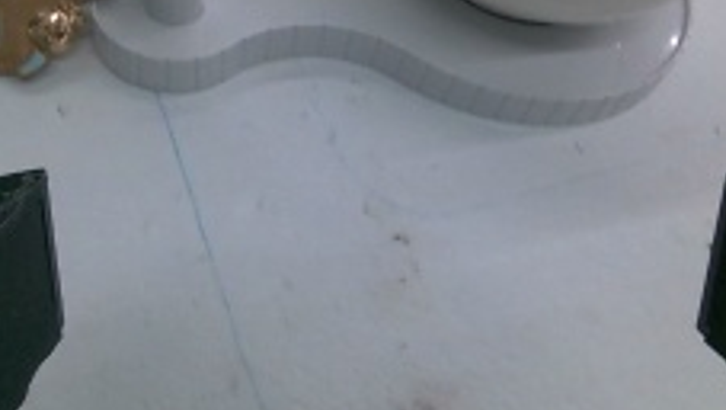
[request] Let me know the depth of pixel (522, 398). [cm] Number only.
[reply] 20.8
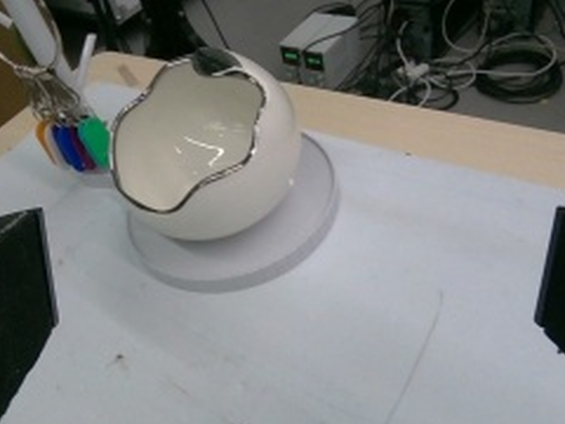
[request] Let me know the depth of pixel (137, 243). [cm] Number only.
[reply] 37.9
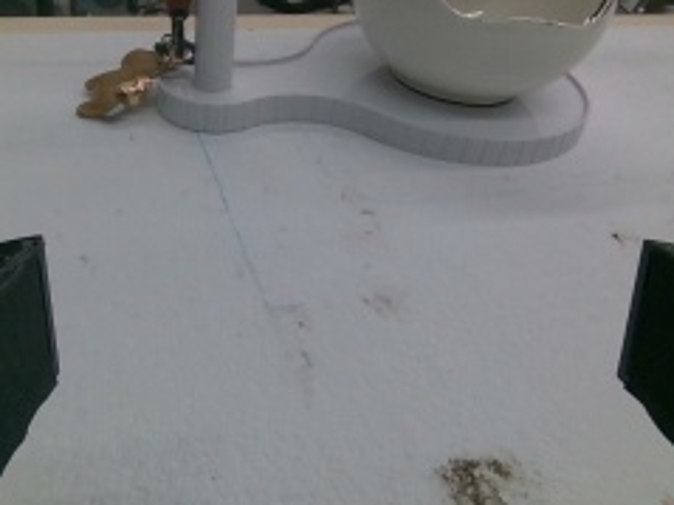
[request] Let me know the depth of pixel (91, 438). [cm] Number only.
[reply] 16.7
